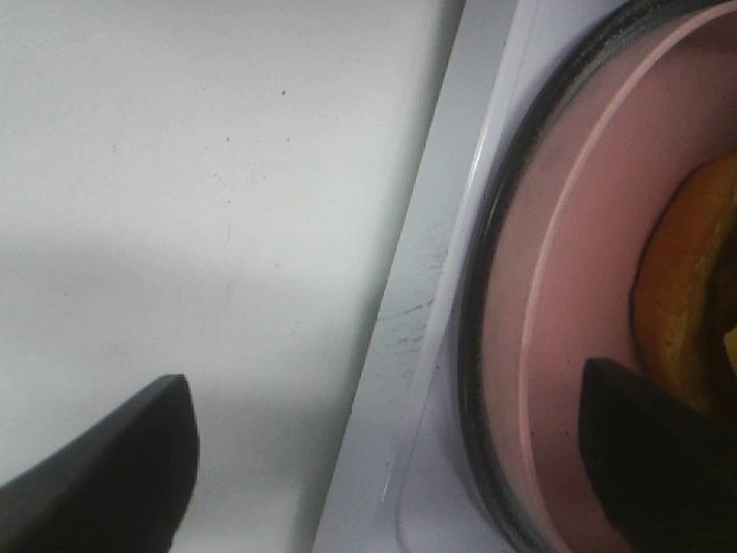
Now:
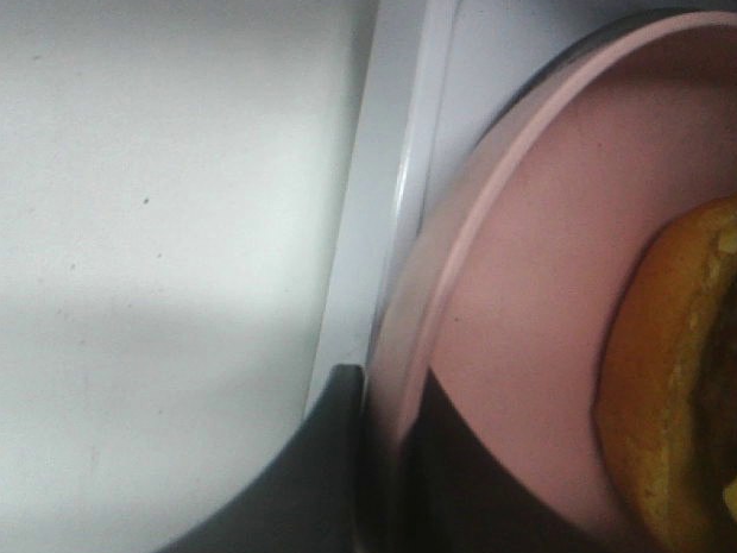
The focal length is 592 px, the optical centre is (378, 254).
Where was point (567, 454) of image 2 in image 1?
[581, 318]
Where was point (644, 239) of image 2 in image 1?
[666, 168]
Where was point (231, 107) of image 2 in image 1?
[366, 7]
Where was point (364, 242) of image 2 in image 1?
[469, 130]
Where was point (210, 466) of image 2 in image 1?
[311, 290]
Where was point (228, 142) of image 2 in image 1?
[360, 36]
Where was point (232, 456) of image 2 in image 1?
[326, 286]
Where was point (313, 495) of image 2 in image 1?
on the gripper
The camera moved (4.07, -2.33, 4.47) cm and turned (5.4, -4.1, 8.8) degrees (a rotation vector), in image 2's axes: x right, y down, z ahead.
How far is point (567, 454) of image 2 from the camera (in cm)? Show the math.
In image 1: (581, 318)
Lens distortion: small
Without the rotation = (581, 318) rotated by (-5.4, 4.1, -8.8) degrees = (645, 341)
Disparity in y = 341 - 454 = -113 px
Pixels from centre = 341 - 254 = 87 px
Depth = (focal length × move down - pixels from centre × move ahead) / disparity = (592 × (-2.33) - 87 × 4.47) / (-113) = (-1379.36 - 388.89) / (-113) = -1768.25 / (-113) = 15.6 cm
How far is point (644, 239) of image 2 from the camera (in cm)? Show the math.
In image 1: (666, 168)
Lens distortion: small
Without the rotation = (666, 168) rotated by (-5.4, 4.1, -8.8) degrees = (703, 175)
Disparity in y = 175 - 239 = -64 px
Pixels from centre = 175 - 254 = -79 px
Depth = (focal length × move down - pixels from centre × move ahead) / disparity = (592 × (-2.33) - (-79) × 4.47) / (-64) = (-1379.36 - (-353.13)) / (-64) = -1026.23 / (-64) = 16.0 cm
